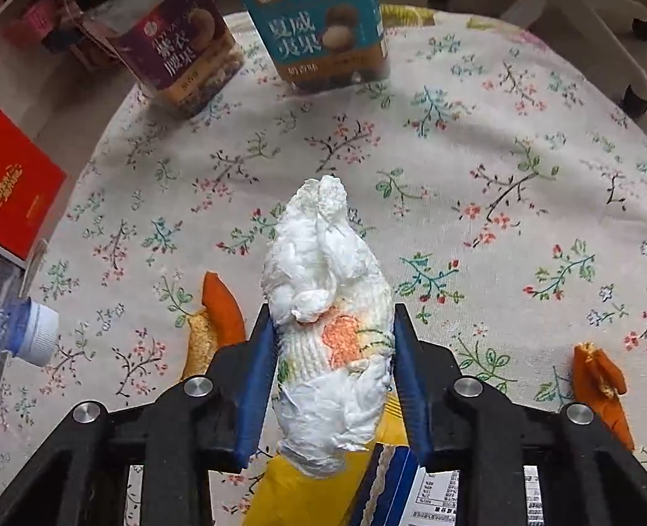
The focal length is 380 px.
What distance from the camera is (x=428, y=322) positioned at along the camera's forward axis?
20.4 centimetres

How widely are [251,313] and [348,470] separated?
112 millimetres

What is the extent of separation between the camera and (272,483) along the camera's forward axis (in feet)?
0.58

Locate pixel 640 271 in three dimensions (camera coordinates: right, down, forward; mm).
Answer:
(196, 12, 175)

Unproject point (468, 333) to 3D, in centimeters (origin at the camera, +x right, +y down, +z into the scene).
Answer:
(7.9, 4.0, 19.6)

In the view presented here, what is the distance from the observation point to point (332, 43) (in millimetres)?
247

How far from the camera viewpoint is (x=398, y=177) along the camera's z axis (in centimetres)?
24.0

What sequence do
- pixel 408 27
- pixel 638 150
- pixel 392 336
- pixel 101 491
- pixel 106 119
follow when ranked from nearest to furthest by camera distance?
pixel 101 491
pixel 392 336
pixel 638 150
pixel 408 27
pixel 106 119

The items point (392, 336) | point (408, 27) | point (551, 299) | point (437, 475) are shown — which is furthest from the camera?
point (408, 27)

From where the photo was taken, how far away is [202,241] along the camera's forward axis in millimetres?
265

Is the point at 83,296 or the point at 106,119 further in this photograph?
the point at 106,119

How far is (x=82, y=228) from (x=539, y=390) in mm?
385

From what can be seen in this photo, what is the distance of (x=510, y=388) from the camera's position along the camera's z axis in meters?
0.18

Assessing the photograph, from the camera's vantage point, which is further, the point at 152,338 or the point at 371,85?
the point at 371,85

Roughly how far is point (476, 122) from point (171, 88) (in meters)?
0.26

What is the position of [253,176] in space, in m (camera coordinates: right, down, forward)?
(-0.053, -0.063, 0.273)

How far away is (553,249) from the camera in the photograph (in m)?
0.20

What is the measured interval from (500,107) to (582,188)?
8.7 cm

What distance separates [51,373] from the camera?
0.26m

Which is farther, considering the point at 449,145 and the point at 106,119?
the point at 106,119

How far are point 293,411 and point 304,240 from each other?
51mm

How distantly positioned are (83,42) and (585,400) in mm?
1455

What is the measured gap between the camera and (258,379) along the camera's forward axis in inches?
3.56
